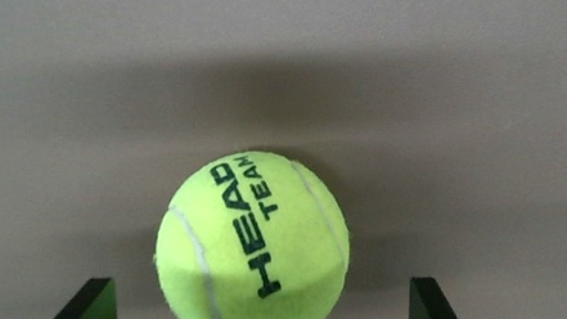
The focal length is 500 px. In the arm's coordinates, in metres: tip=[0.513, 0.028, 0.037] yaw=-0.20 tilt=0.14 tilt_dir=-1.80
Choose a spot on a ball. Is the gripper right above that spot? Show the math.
Ball: at (252, 251)
Going straight down, the gripper lands at: (264, 288)
Error right in the picture ≈ -0.001 m
Error up in the picture ≈ 0.022 m
Picture right, in the arm's axes = (cos(yaw), sin(yaw)) = (cos(-0.20), sin(-0.20)) = (0.980, -0.199)
Picture up, in the arm's axes = (-sin(yaw), cos(yaw)) = (0.199, 0.980)
Move = error right * picture right + error up * picture up = -0.001 * (0.980, -0.199) + 0.022 * (0.199, 0.980) = (0.003, 0.022) m
New position = tip + move = (0.513, 0.028) + (0.003, 0.022) = (0.516, 0.050) m
Length of the move = sqrt(0.003^2 + 0.022^2) = 0.022 m
Lined up (within 0.02 m)? 0.022 >= 0.02, so no
